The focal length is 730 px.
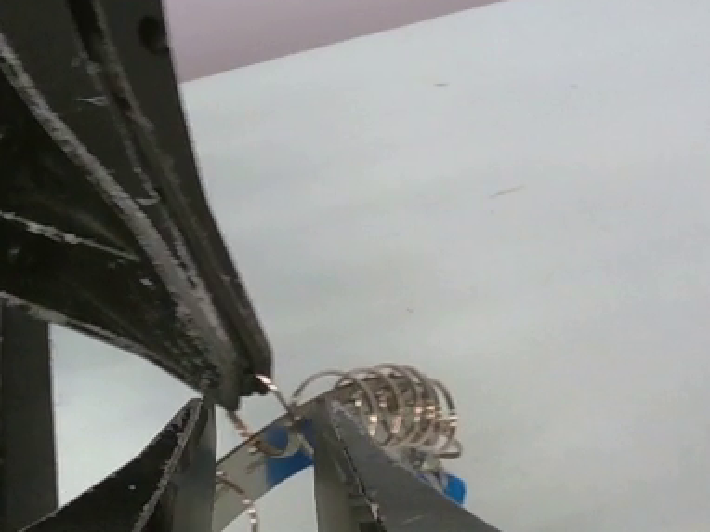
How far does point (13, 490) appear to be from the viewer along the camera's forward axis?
0.363 metres

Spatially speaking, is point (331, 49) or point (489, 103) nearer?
point (489, 103)

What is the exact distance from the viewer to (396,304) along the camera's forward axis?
0.437m

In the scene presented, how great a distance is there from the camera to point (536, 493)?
0.346 meters

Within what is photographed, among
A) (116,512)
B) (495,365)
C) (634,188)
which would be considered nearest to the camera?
(116,512)

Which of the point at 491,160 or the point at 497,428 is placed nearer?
the point at 497,428

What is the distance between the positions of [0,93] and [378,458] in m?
0.117

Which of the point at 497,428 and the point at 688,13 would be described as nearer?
the point at 497,428

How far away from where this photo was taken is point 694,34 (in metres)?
0.623

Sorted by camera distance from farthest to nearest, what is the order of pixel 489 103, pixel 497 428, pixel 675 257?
pixel 489 103, pixel 675 257, pixel 497 428

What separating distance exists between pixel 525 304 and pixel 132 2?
1.055 ft

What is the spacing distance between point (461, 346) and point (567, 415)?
6.8cm

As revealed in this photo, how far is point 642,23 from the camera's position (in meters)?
0.641

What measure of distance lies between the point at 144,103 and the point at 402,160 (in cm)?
38.8

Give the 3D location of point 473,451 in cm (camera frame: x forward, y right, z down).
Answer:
(36.4, 5.8, 9.2)

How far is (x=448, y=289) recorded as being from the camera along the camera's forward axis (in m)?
0.444

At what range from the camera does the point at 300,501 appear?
34.7 cm

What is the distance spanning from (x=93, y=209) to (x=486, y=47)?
20.63 inches

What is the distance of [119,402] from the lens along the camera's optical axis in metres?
0.396

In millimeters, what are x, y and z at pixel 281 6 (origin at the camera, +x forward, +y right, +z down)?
(666, -67, -230)

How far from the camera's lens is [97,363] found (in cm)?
41.7

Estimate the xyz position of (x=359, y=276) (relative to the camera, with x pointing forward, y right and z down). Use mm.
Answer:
(456, 2, 7)

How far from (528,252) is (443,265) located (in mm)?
52
